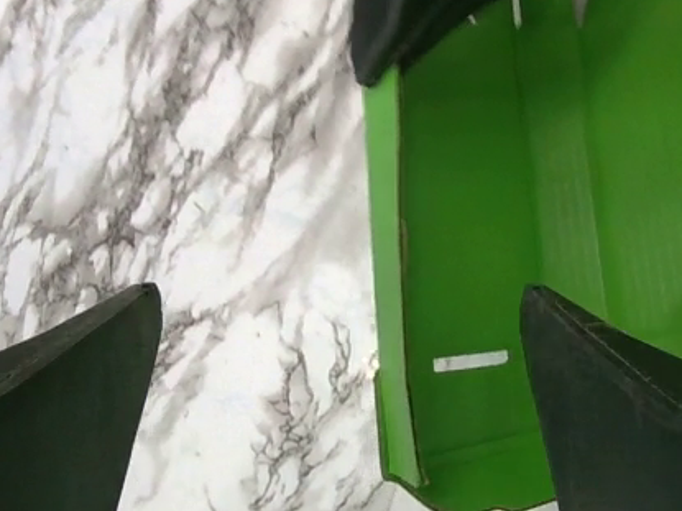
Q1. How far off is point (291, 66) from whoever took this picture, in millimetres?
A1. 327 mm

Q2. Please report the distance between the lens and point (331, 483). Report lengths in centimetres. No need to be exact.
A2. 29 cm

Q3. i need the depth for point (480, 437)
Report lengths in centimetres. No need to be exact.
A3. 19 cm

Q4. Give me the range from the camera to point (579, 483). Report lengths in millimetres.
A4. 111 mm

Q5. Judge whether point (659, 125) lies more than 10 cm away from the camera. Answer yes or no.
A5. Yes

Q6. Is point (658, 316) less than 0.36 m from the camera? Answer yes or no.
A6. Yes

